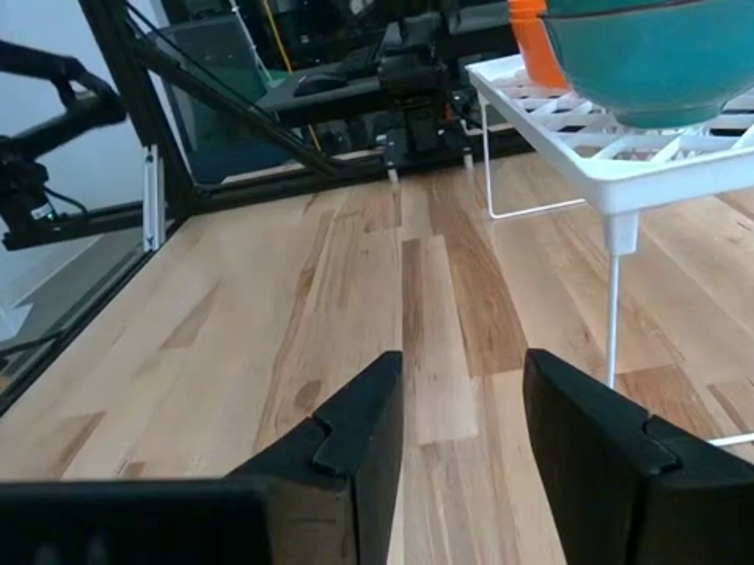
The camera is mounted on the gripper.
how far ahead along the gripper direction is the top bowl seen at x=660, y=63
To be level with the top bowl seen at x=660, y=63, the gripper must still advance 122 millimeters.

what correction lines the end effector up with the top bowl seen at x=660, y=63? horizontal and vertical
In the plane normal to the approach direction, the tool must move to align with the top bowl seen at x=660, y=63 by 84 millimeters right and 67 millimeters up.

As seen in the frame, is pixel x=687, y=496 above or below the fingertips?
Pixel x=687, y=496 appears below the fingertips in the frame.

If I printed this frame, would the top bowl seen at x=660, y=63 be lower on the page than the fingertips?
No.

